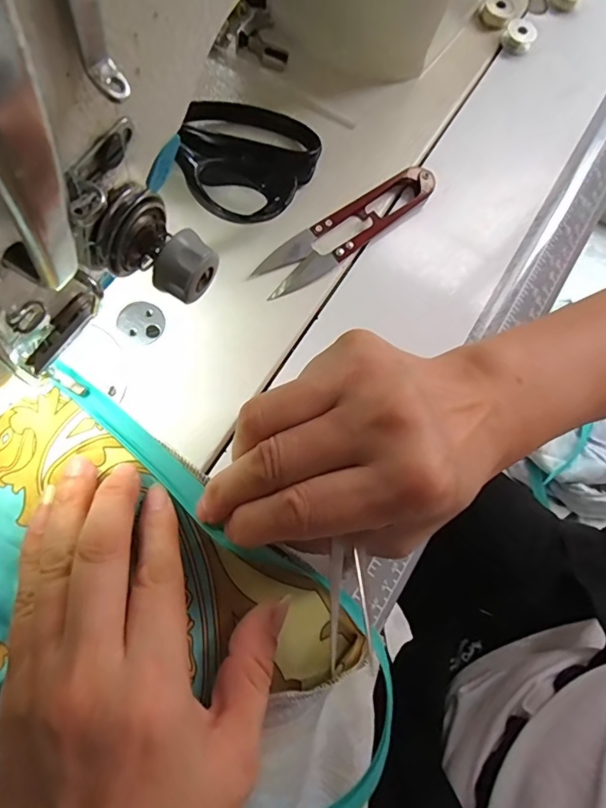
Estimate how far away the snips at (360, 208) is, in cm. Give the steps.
Edges: (254, 278), (421, 166)
Real size: about 11.2 cm
Size in pixels = sqrt((421 - 254)^2 + (278 - 166)^2) = 201 px
Focal length: about 490 px
Depth = focal length * real size / size in pixels = 490 * 11.2 / 201 = 27.3 cm
